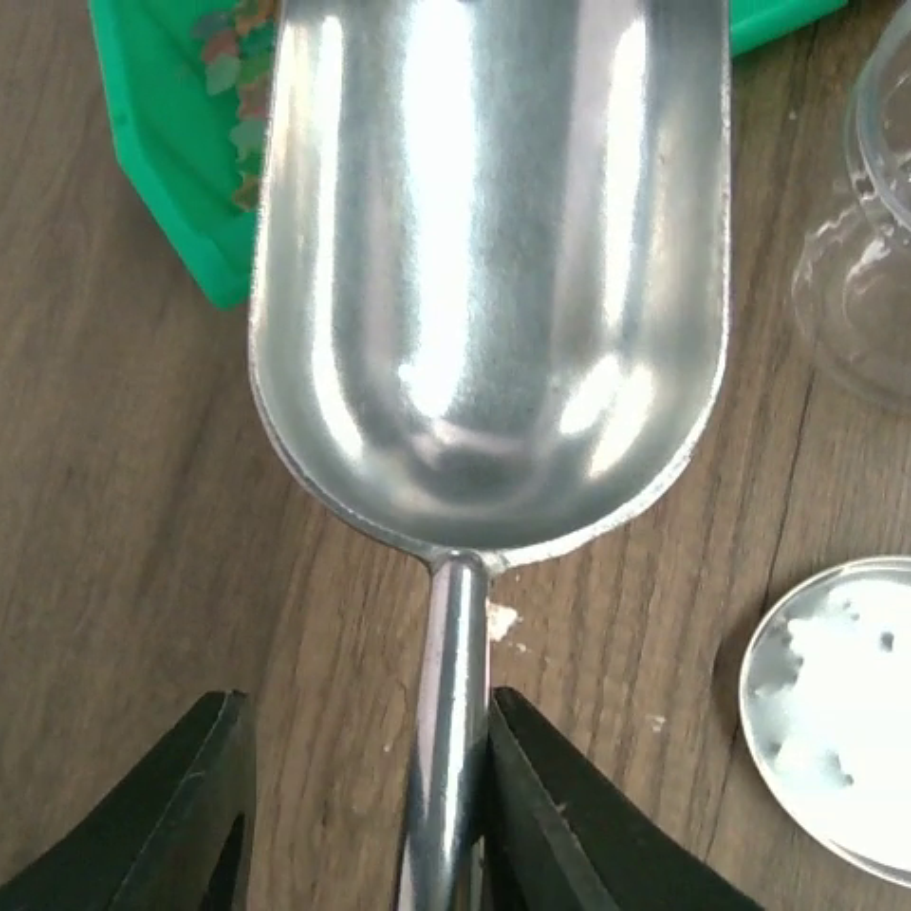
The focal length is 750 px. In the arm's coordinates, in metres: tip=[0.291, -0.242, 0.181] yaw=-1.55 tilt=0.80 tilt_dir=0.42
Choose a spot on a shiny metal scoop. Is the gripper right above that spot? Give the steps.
Shiny metal scoop: at (490, 289)
Spot straight below the gripper: (555, 701)
Error right in the image: about 0.019 m (as if seen from straight overhead; perspective puts the point's pixel left of the landing spot)
Error up in the image: about 0.063 m
Image right, in the arm's axes = (cos(yaw), sin(yaw)) = (cos(-1.55), sin(-1.55)) = (0.021, -1.000)
Image up, in the arm's axes = (-sin(yaw), cos(yaw)) = (1.000, 0.021)
Move = error right * image right + error up * image up = 0.019 * (0.021, -1.000) + 0.063 * (1.000, 0.021) = (0.063, -0.018) m
Goal = tip + move = (0.291, -0.242) + (0.063, -0.018) = (0.354, -0.260) m
Length of the move = sqrt(0.063^2 + (-0.018)^2) = 0.066 m
Lined up (within 0.02 m)? 0.066 >= 0.02, so no
